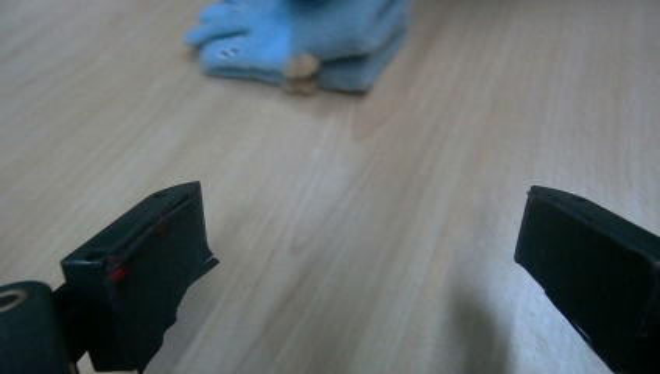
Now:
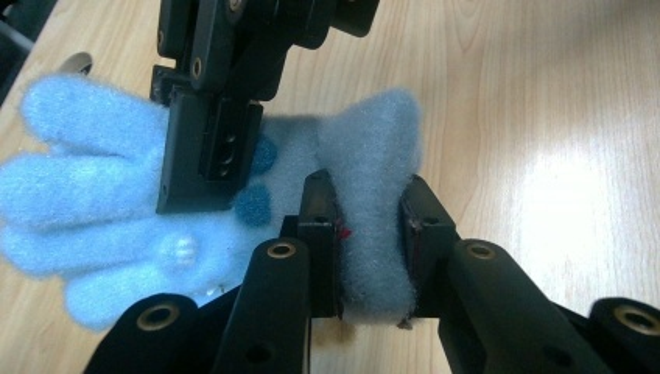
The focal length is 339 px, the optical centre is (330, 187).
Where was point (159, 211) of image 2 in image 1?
moved
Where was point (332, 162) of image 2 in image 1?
moved
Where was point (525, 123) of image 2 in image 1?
[476, 68]
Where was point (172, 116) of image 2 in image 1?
moved
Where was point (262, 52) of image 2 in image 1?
moved
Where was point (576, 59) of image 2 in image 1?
[551, 27]
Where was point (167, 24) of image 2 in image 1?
moved
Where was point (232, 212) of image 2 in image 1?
moved
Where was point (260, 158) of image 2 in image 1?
moved
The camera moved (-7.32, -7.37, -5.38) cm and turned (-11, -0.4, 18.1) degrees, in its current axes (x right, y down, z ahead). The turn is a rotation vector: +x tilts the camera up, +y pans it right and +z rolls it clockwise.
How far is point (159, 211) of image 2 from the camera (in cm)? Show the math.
Match in image 1: it moved, so can't triangulate
Depth by eye ≈ 9.8 cm
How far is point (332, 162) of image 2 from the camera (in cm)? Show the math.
Match in image 1: it moved, so can't triangulate
Depth by eye ≈ 9.5 cm
